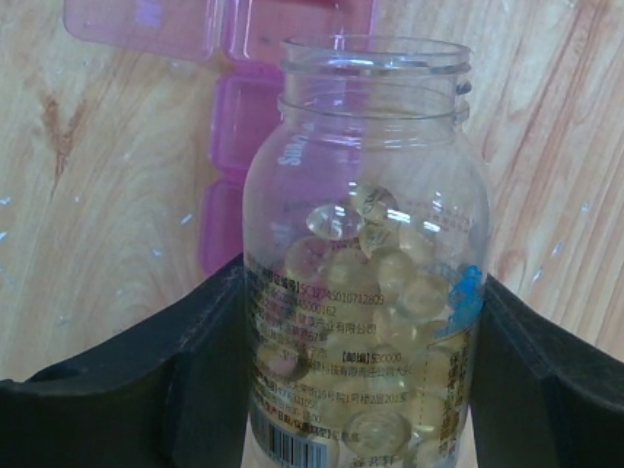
sensor-to-point at [410, 248] distance - 10.2 centimetres
the point at [371, 220] range from camera - 10.1 centimetres
sensor-to-point at [266, 390] distance - 11.6 centimetres
